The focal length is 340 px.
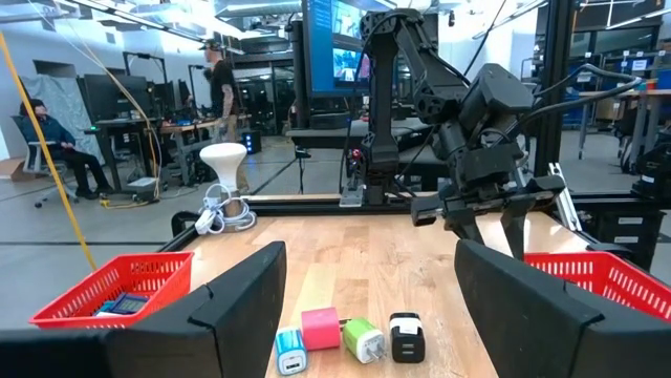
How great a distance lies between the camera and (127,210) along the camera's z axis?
368.3 centimetres

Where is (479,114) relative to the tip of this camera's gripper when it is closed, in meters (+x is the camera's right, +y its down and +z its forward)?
(0.161, -0.113, 0.300)

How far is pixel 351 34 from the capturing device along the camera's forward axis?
50.00 inches

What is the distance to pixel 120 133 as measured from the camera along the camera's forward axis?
3956 millimetres

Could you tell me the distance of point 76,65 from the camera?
4.73 metres

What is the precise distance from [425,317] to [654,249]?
2.106 ft

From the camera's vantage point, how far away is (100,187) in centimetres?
412.1

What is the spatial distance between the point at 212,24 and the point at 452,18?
3.62 metres

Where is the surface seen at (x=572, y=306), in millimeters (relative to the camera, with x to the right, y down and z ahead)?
(44, 21, 63)

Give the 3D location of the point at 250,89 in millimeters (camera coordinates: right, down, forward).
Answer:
(-1400, -1629, 5377)

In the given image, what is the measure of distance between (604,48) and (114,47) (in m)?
7.01

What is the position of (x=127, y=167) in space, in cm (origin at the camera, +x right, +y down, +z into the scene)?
(-283.3, -33.7, 452.7)

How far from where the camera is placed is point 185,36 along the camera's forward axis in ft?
16.64

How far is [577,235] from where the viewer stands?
602 millimetres

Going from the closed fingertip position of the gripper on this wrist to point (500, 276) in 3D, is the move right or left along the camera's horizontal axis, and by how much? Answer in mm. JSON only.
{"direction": "right", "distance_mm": 29}

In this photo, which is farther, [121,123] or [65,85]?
[65,85]

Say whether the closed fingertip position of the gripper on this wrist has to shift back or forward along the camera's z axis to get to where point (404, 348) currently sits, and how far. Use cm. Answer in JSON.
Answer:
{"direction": "forward", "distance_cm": 23.0}

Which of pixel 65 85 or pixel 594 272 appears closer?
pixel 594 272

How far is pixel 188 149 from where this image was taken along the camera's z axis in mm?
4528

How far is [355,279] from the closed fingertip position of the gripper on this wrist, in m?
0.40

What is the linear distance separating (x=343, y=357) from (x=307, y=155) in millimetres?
1056

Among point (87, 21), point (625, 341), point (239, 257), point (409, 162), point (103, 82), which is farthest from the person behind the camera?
point (87, 21)

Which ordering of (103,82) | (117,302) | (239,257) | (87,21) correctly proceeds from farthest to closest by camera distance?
(87,21) > (103,82) > (239,257) > (117,302)

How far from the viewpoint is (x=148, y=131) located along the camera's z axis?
4011mm

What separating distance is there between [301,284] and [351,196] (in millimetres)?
355

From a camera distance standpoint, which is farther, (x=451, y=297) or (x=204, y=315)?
(x=451, y=297)

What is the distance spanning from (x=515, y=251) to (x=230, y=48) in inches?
225.87
